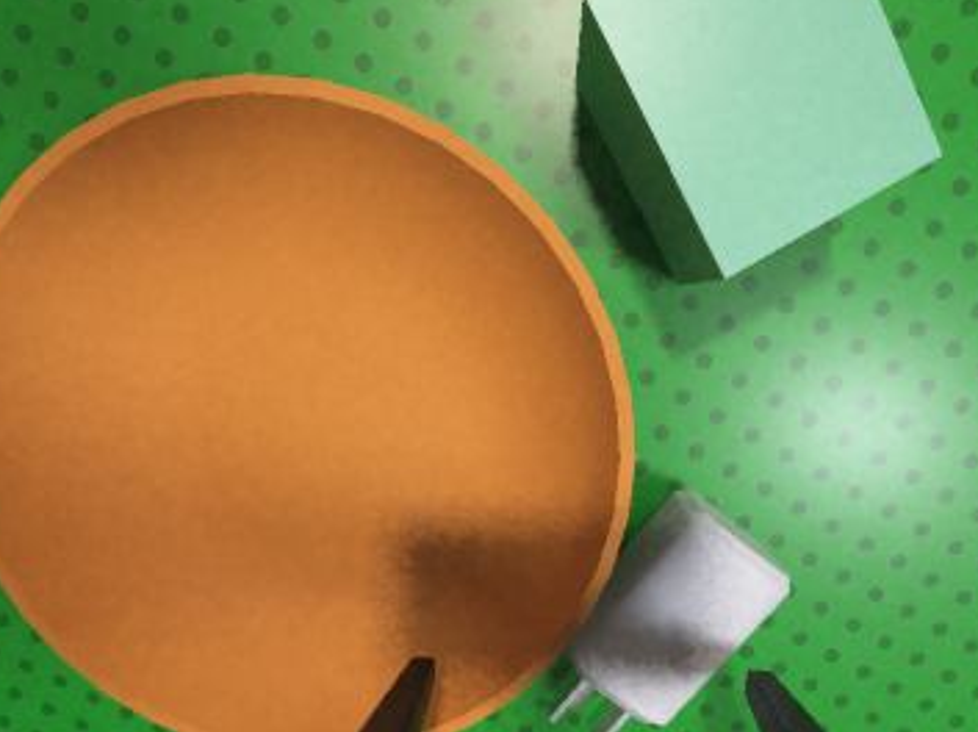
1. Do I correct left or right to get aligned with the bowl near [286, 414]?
left
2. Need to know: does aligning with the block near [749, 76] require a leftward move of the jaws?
no
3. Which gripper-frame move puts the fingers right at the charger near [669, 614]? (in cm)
1.7 cm right; 1.2 cm up; 0.6 cm forward
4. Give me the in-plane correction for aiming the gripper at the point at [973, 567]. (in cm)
9.7 cm right; 1.0 cm up
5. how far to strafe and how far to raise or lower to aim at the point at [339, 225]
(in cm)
5.5 cm left; 9.1 cm up
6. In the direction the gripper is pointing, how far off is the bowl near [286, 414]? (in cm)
approx. 3.3 cm
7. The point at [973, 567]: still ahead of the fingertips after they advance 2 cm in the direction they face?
yes
